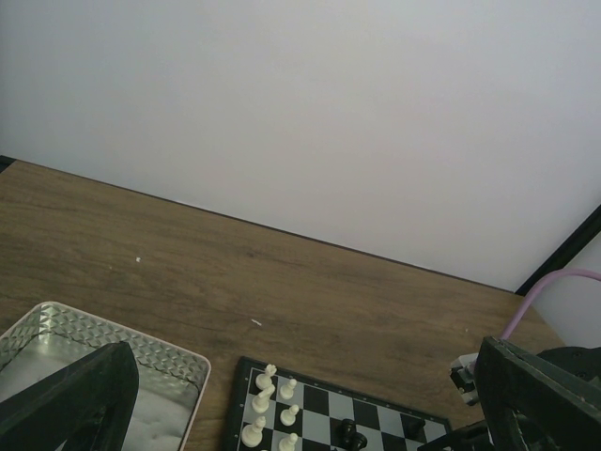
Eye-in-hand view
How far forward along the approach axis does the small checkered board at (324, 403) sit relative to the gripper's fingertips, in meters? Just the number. 0.222
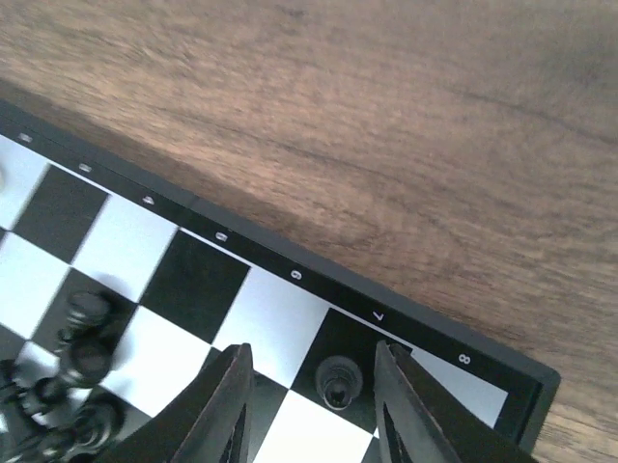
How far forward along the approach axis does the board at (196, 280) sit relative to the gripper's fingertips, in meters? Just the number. 0.046
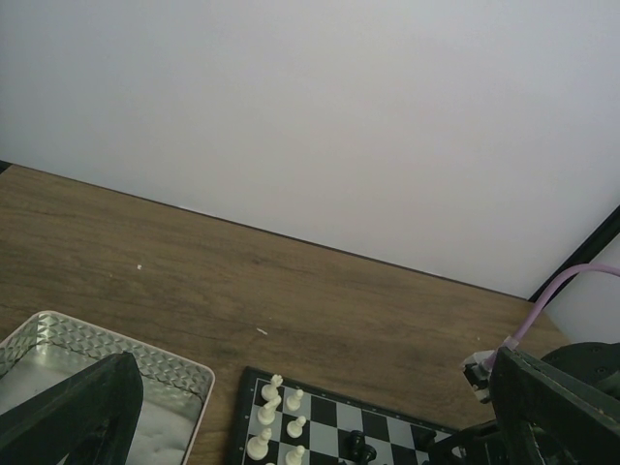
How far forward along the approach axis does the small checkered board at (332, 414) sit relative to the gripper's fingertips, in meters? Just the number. 0.223
